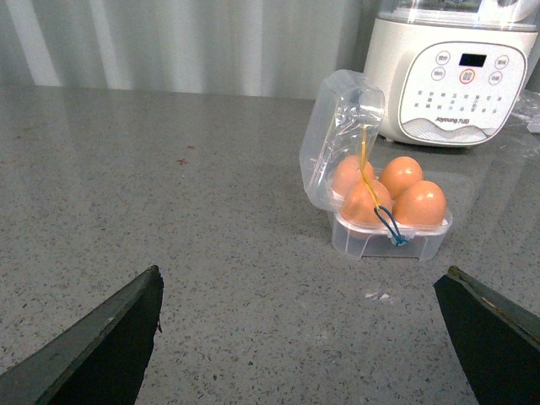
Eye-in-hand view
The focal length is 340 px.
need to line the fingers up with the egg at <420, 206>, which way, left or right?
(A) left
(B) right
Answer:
(B)
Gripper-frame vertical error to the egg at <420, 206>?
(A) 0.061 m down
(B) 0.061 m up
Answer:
(A)
